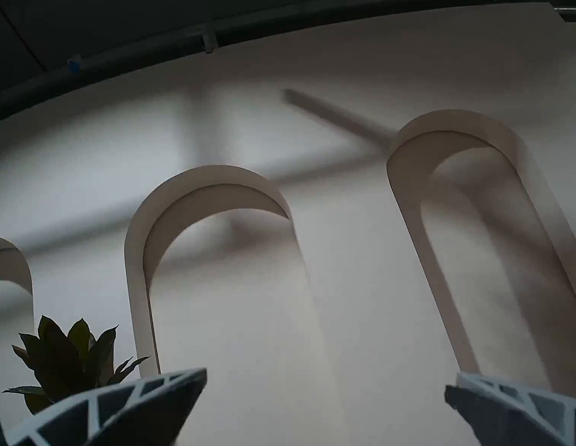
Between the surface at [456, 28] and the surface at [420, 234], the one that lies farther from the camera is the surface at [456, 28].
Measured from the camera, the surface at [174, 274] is 1.9 m away.
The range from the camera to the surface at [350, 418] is 1.3 m.
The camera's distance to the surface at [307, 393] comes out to 1.6 m.
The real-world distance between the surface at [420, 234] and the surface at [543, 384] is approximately 0.9 m.
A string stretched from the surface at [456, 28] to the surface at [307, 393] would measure 2.3 m.
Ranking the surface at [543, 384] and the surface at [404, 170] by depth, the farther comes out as the surface at [404, 170].
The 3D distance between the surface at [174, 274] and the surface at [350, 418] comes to 1.1 m.
